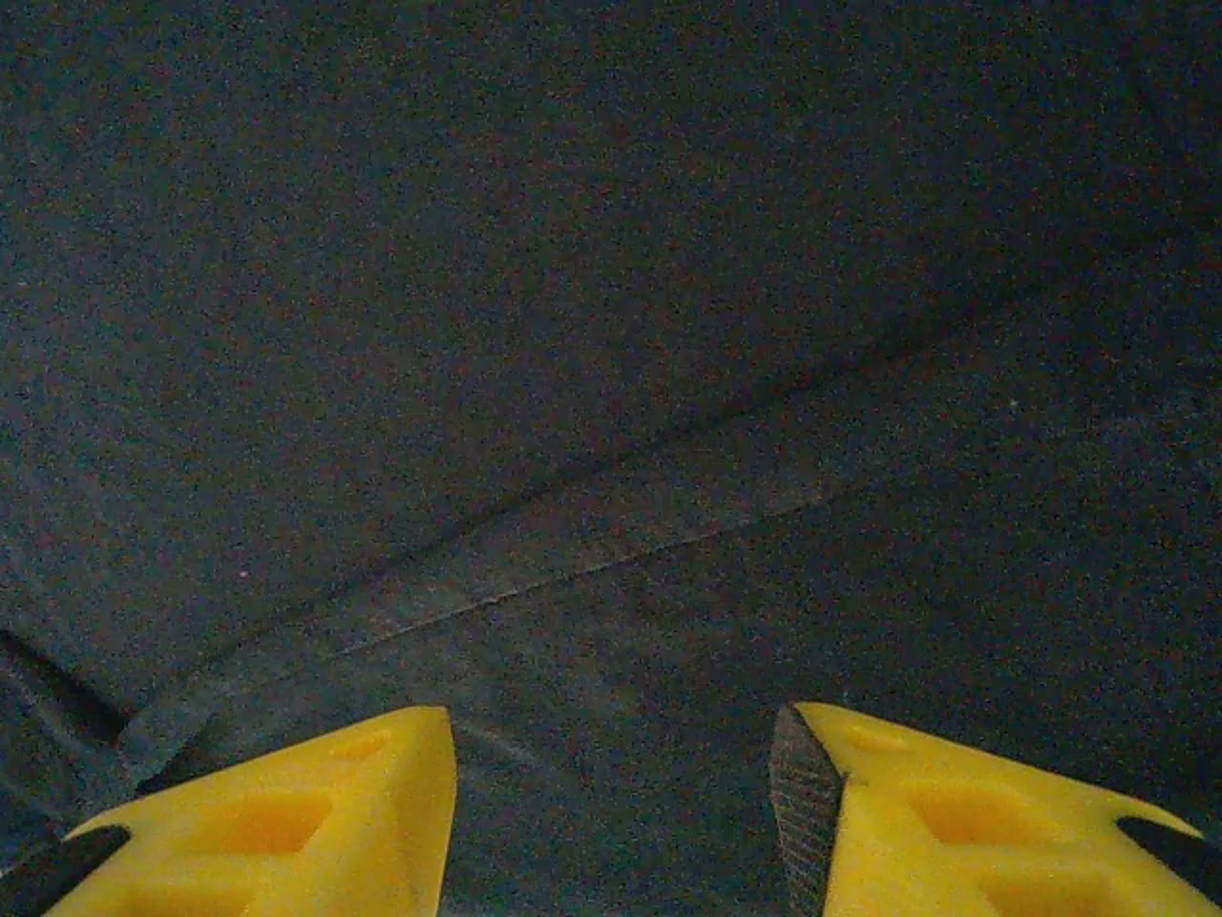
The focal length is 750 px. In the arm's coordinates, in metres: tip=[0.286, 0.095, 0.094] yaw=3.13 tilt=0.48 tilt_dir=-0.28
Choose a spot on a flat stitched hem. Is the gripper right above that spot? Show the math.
Flat stitched hem: pixel (631, 520)
Going straight down, the gripper lands at: (787, 505)
Gap right in the picture ≈ -0.038 m
Gap up in the picture ≈ -0.011 m
Picture right, in the arm's axes = (cos(yaw), sin(yaw)) = (cos(3.13), sin(3.13)) = (-1.000, 0.012)
Picture up, in the arm's axes = (-sin(yaw), cos(yaw)) = (-0.012, -1.000)
Move = gap right · picture right + gap up · picture up = -0.038 · (-1.000, 0.012) + (-0.011) · (-0.012, -1.000) = (0.038, 0.011) m
Goal = tip + move = (0.286, 0.095) + (0.038, 0.011) = (0.324, 0.106) m
Distance to move = √(0.038² + 0.011²) = 0.040 m
Lined up (within 0.02 m)? 0.040 ≥ 0.02, so no
